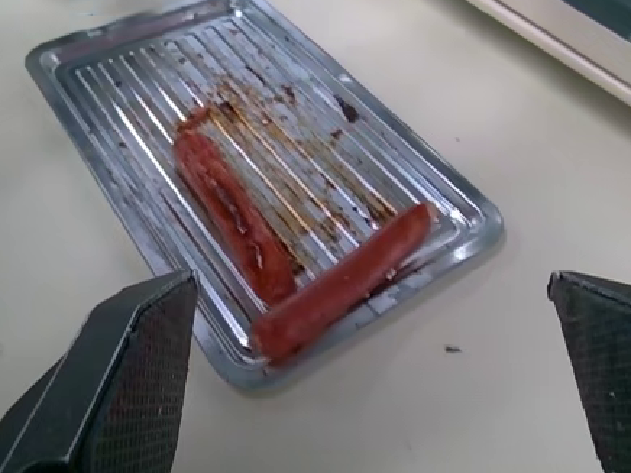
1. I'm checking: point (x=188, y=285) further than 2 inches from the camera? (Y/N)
Y
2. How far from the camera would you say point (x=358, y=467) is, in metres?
0.185 metres
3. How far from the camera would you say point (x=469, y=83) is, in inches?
12.3 inches
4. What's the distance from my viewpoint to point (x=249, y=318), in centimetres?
21.7 centimetres
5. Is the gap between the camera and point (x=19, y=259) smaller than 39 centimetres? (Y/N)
Y
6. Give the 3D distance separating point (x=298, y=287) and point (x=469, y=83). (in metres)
0.161 metres
